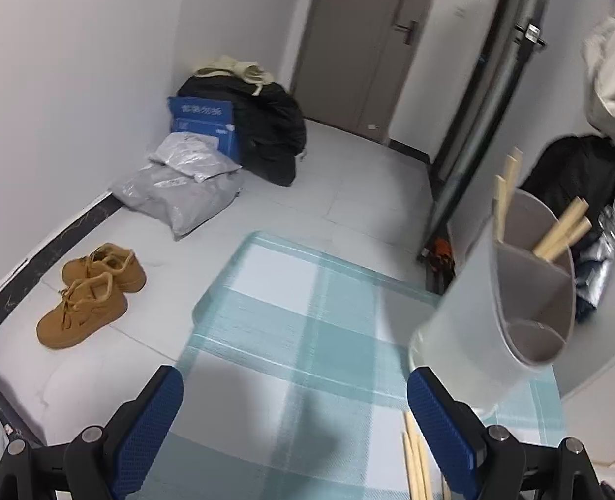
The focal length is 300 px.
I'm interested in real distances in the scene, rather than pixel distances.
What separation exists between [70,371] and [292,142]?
1.141m

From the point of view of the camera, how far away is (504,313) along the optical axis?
21.3cm

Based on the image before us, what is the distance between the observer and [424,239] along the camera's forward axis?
1.208m

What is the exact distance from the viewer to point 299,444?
7.15 inches

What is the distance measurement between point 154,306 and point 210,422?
24.75 inches

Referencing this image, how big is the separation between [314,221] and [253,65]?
699 mm

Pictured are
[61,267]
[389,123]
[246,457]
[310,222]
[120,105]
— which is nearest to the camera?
[246,457]

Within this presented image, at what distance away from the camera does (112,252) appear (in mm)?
680

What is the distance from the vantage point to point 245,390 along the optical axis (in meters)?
0.203

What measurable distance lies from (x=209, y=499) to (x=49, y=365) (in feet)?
2.173

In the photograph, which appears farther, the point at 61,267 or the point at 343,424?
the point at 61,267

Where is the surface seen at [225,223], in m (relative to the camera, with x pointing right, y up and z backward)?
(-0.288, 0.098, -1.043)

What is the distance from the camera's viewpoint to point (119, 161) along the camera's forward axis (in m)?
0.905

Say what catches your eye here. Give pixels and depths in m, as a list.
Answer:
- holder (481, 319): 0.177 m
- loose chopsticks (421, 496): 0.160 m

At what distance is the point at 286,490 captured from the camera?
152 mm

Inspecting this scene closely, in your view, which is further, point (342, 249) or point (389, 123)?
point (389, 123)

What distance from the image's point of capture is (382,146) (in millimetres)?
2298

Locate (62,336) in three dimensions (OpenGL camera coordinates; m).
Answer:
(-0.573, -0.180, -0.518)
